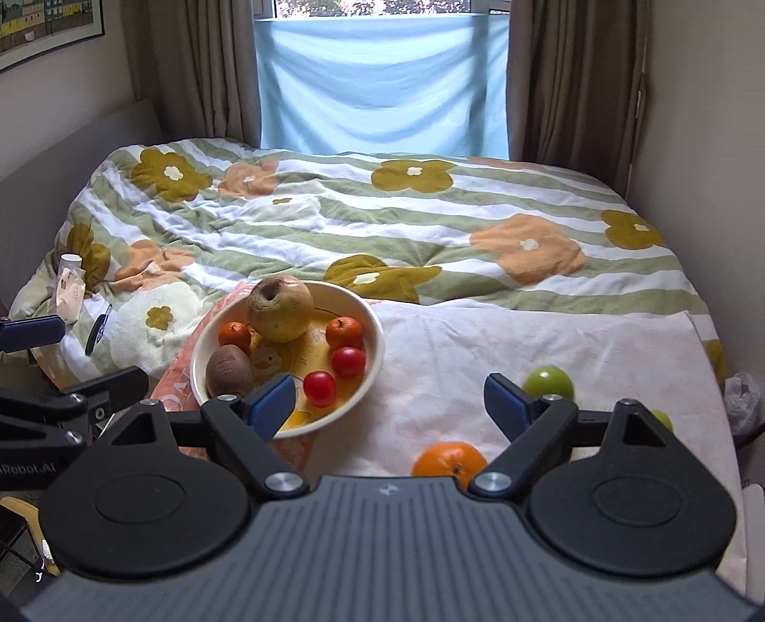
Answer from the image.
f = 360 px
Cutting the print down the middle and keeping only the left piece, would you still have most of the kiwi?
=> yes
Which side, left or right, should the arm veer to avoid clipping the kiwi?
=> right
